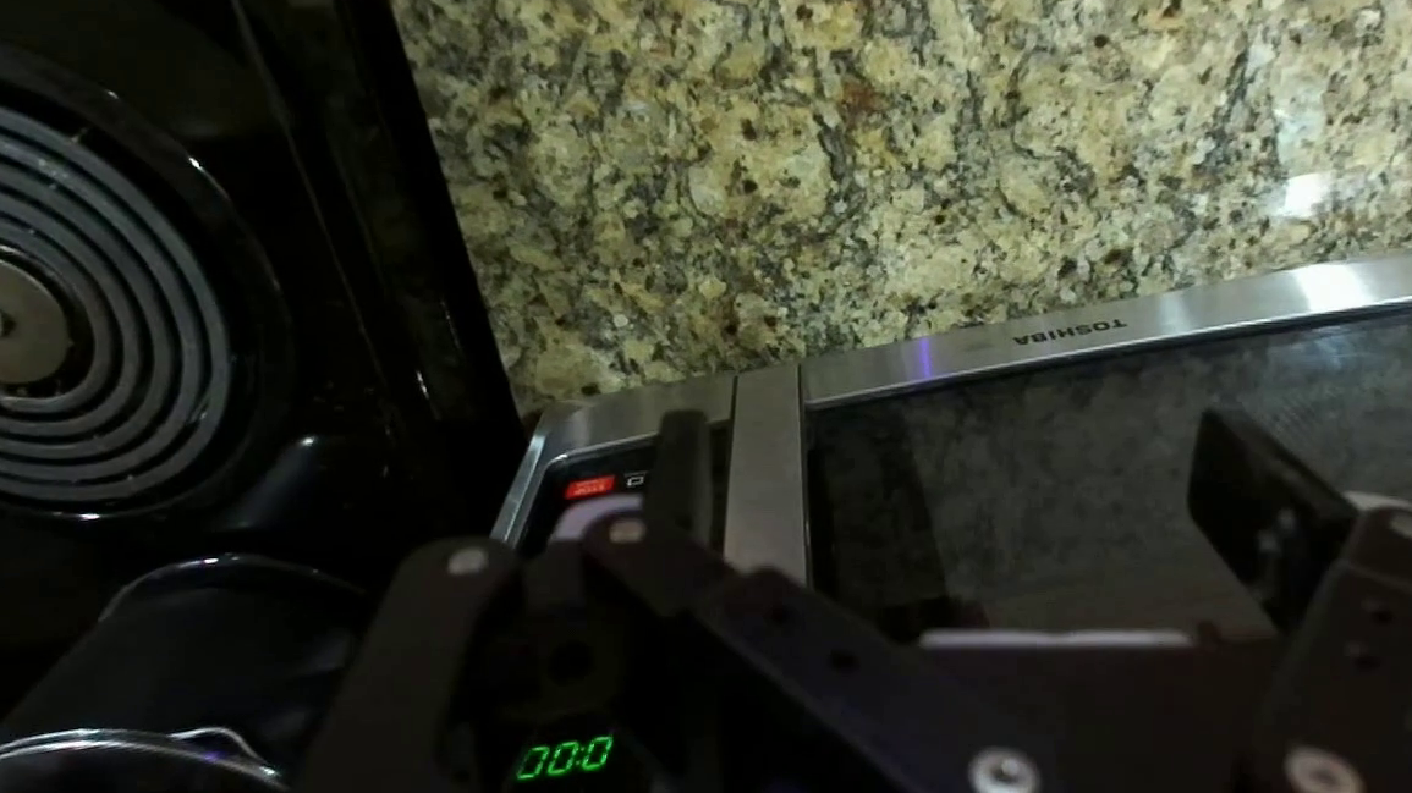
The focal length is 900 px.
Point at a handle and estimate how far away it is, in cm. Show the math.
Pixel: (769, 462)
Endpoints: (729, 476), (803, 473)
Size in the image = sqrt((803 - 729)^2 + (476 - 473)^2) = 74 px
Actual size ≈ 2.5 cm
Distance = focal length * actual size / size in the image = 900 * 2.5 / 74 = 30.4 cm
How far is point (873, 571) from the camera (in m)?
0.303
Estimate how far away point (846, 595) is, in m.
0.293
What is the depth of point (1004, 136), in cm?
41.4
